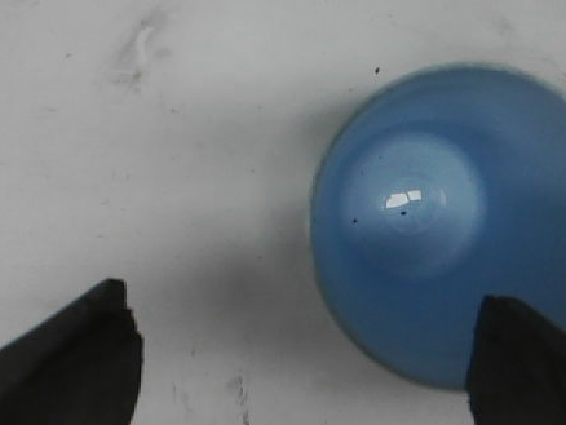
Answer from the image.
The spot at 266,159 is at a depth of 0.228 m.
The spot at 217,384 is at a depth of 0.232 m.
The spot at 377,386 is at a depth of 0.230 m.
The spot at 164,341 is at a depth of 0.232 m.
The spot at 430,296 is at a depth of 0.216 m.
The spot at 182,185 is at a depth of 0.230 m.
